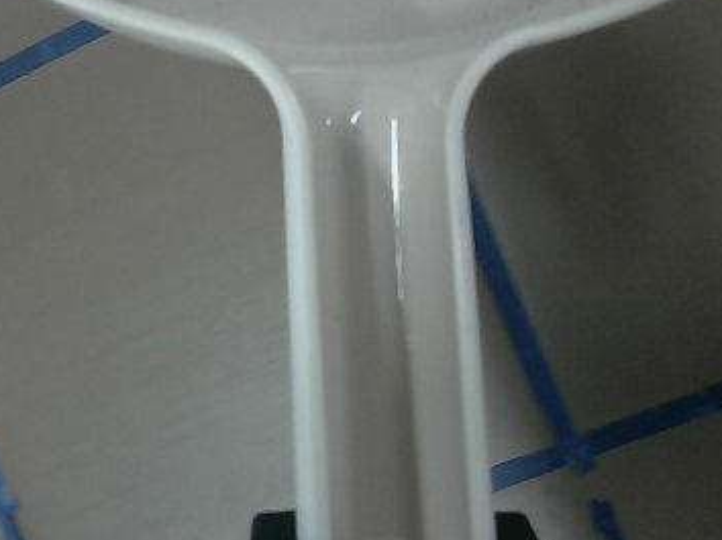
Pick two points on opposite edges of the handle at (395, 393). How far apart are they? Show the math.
Actual size ≈ 2.9 cm
Edge pixels: (295, 399), (480, 388)
Apparent size = √((480 − 295)² + (399 − 388)²) = 185 px
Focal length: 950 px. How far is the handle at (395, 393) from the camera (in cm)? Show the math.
Depth = focal length × actual size ÷ apparent size = 950 × 2.9 ÷ 185 = 14.9 cm
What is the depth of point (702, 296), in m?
0.369
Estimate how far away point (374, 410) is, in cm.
15.2
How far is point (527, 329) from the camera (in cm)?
38.1
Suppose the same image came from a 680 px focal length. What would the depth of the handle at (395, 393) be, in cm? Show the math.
Depth = focal length × actual size ÷ apparent size = 680 × 2.9 ÷ 185 = 10.7 cm
